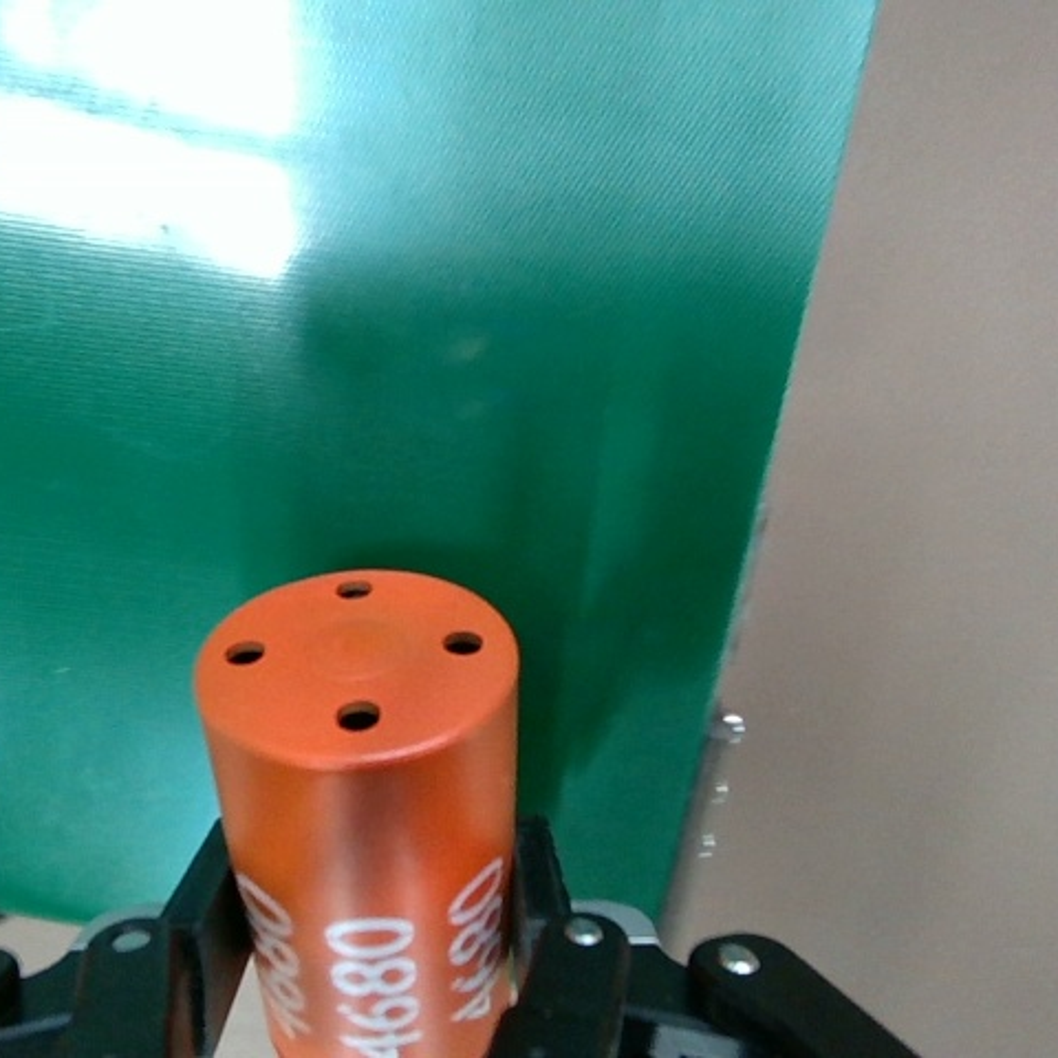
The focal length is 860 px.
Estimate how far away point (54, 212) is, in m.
0.144
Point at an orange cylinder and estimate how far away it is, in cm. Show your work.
Pixel: (353, 693)
Endpoints: (223, 814), (512, 814)
Size in the image = 512 - 223 = 289 px
Real size ≈ 4.1 cm
Distance = focal length * real size / size in the image = 860 * 4.1 / 289 = 12.2 cm
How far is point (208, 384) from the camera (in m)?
0.151
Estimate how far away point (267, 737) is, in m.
0.108
